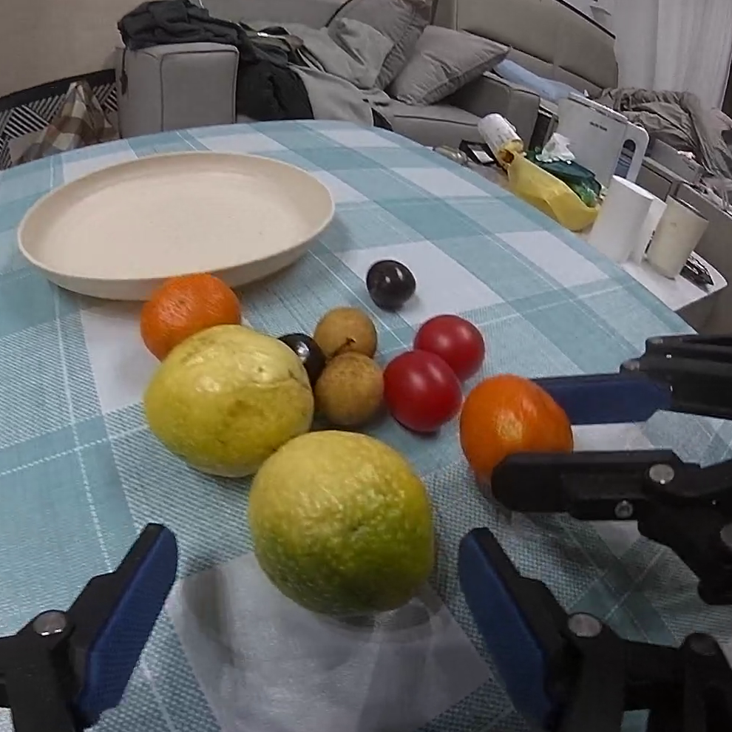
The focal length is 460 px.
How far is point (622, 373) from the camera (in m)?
0.137
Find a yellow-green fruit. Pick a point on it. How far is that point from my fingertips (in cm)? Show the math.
Where the fingertips would meet: pixel (315, 528), depth ≈ 13.1 cm
Yellow-green fruit: pixel (228, 395), depth ≈ 12.4 cm
Ahead = object depth − fingertip depth = 12.4 − 13.1 = -0.7 cm
Right of the fingertips ≈ -2.4 cm
Down from the fingertips ≈ -3.9 cm
Straight-line distance = √(ahead² + right² + down²) = √((-0.7)² + (-2.4)² + (-3.9)²) = 4.6 cm
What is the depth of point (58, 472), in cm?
14.7
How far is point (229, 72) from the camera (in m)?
0.799
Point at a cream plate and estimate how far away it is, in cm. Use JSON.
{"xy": [134, 225], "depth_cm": 26.6}
